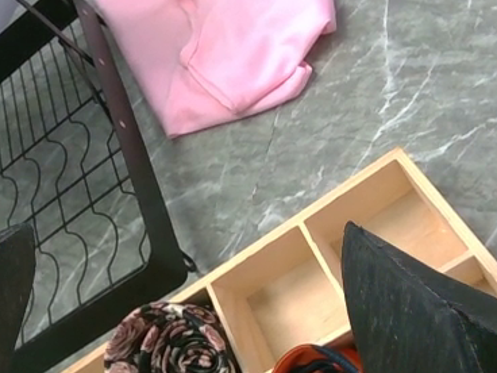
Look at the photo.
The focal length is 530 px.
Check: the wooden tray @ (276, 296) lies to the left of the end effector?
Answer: no
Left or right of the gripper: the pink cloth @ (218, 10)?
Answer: right
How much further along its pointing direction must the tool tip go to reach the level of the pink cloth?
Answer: 14.8 inches
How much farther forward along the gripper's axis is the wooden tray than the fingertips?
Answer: 3.8 inches
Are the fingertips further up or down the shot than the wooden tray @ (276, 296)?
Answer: up
